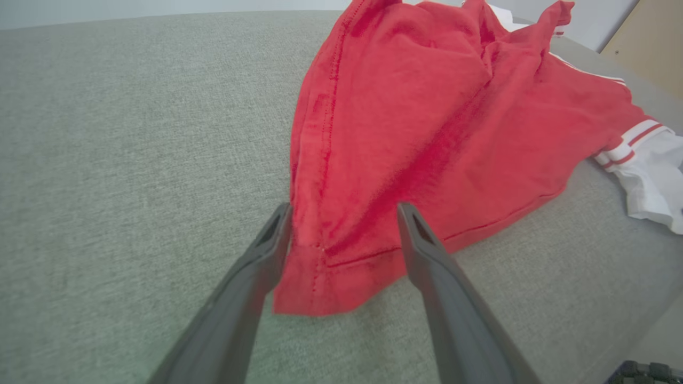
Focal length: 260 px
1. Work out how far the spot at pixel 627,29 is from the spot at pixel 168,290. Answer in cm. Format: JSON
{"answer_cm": 182.2}
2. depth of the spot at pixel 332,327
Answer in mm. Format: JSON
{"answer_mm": 109}
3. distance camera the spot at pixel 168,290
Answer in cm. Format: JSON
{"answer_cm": 10.6}
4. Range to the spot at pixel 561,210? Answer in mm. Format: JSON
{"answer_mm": 169}
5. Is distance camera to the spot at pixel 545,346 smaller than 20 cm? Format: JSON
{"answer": true}
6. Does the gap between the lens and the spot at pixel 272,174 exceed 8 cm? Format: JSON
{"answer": true}
